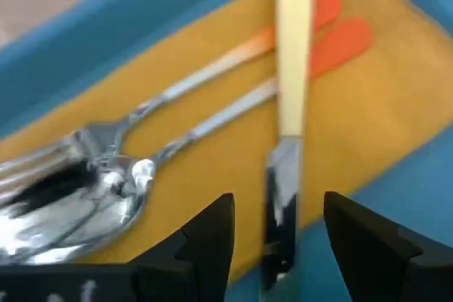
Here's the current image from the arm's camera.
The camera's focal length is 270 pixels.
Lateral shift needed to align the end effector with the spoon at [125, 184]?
6.8 cm left

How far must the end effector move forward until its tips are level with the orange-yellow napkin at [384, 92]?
4.0 cm

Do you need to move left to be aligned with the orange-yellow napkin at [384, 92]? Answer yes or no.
no

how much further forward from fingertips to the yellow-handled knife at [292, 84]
3.3 cm

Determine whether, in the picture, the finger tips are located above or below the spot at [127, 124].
below

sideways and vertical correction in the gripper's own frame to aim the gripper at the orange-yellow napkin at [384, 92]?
5.5 cm right, 3.8 cm up

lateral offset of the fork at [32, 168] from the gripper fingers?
11.2 cm left

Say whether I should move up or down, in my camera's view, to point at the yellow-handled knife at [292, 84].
up

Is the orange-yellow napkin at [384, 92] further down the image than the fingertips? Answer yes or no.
no

